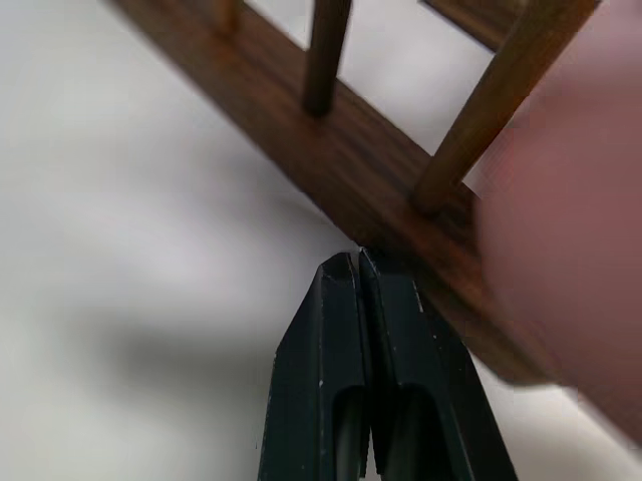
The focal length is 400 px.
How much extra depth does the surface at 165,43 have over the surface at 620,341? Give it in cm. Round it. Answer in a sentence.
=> The additional distance from the camera to the surface at 165,43, beyond the surface at 620,341, is 7 centimeters.
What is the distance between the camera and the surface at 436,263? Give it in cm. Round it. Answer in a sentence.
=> The picture puts the surface at 436,263 at a depth of 9 centimeters.
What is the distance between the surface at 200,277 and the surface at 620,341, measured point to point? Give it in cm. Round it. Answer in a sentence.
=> The surface at 620,341 lies at a distance from the surface at 200,277 of about 8 centimeters.
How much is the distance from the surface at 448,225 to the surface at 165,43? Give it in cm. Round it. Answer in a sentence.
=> Measured in 3D, the distance from the surface at 448,225 to the surface at 165,43 is 10 centimeters.
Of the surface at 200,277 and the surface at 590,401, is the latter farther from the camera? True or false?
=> False.
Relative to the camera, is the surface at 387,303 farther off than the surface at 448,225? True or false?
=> False.
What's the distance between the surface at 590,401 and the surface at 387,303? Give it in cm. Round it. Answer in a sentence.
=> A straight line from the surface at 590,401 to the surface at 387,303 would be 3 centimeters long.
